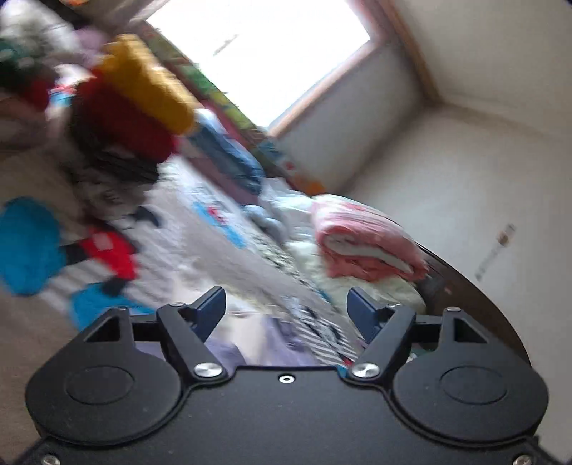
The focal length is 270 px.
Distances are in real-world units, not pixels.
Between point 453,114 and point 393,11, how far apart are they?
1.02 m

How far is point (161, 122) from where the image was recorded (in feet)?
1.18

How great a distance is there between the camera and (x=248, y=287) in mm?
526

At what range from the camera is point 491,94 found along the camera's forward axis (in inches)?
56.34

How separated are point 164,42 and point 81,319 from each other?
1.65 m

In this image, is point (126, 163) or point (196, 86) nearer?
point (126, 163)

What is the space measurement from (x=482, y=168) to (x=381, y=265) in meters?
1.16

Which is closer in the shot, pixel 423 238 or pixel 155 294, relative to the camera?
pixel 155 294

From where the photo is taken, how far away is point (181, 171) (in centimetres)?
86.8

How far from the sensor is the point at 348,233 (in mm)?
1126

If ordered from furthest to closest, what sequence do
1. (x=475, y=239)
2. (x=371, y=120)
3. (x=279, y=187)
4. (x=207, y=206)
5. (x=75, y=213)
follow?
(x=371, y=120) → (x=279, y=187) → (x=475, y=239) → (x=207, y=206) → (x=75, y=213)

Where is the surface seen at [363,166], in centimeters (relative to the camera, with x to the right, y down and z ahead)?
(64.7, -54.5, 221.8)

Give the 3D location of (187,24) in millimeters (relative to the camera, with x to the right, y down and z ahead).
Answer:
(-643, -1302, 1240)

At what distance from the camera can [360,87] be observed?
1.85 metres

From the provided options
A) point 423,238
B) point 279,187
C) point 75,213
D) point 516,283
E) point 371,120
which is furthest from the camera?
point 371,120

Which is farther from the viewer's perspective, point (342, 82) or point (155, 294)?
point (342, 82)

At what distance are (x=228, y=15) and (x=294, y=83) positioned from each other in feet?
2.35

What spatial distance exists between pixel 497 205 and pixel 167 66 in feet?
7.14

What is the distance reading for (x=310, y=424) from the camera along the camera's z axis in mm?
42

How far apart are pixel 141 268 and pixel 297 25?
1975 millimetres

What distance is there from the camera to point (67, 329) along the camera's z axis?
5.32 inches

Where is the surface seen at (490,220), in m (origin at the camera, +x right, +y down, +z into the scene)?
(1.227, -0.056, 1.285)

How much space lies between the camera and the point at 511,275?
105.0 cm
